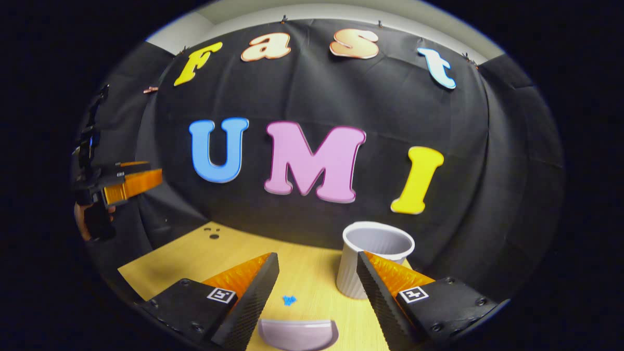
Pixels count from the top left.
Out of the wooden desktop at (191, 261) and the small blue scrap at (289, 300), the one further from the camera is the wooden desktop.
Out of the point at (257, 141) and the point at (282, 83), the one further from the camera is the point at (257, 141).
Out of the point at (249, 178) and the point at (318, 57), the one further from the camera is the point at (249, 178).
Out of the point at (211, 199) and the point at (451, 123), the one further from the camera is the point at (211, 199).
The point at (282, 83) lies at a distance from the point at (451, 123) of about 68.6 centimeters.
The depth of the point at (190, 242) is 60.0 centimeters.
